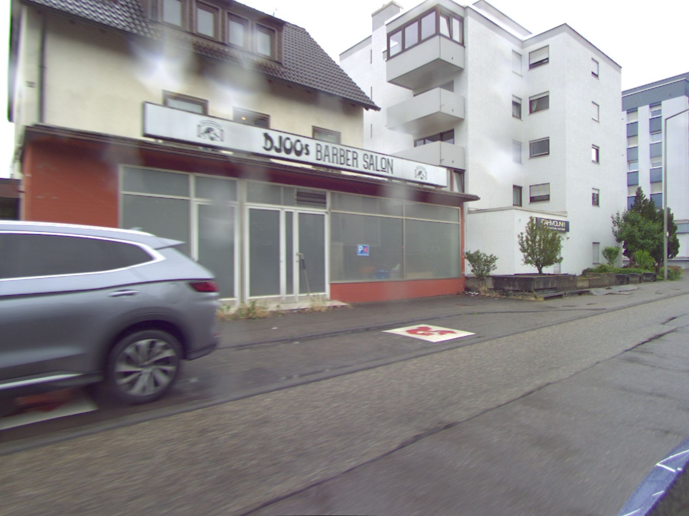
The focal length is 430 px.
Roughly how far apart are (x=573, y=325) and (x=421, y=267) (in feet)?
17.4

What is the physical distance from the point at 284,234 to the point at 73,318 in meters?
6.95

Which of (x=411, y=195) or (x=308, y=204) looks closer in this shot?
(x=308, y=204)

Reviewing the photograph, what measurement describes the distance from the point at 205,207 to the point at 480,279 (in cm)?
980

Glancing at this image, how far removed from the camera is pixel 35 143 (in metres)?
7.15

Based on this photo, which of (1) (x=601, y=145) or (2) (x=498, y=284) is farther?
(1) (x=601, y=145)

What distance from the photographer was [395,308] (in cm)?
1062

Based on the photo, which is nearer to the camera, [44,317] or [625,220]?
[44,317]

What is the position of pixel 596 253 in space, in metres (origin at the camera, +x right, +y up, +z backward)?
(16.15, 0.27, -28.13)

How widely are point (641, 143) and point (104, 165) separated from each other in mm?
58141

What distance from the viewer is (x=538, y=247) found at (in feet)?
51.2

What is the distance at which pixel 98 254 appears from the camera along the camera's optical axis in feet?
13.0

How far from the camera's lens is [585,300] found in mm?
13134

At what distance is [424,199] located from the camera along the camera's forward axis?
13873 mm

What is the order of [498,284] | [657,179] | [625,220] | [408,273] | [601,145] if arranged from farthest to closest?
[657,179] > [601,145] > [625,220] > [498,284] > [408,273]

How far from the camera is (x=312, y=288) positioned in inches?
431

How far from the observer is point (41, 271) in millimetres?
3504

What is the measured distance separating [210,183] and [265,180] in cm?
140

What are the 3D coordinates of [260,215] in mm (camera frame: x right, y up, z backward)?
(-1987, 963, -10024)

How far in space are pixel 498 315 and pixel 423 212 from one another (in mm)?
4928

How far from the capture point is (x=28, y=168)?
699 cm

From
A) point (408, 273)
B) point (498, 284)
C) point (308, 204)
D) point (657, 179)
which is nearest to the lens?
point (308, 204)

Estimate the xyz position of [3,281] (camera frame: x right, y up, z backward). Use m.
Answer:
(-2.70, -0.18, -3.29)
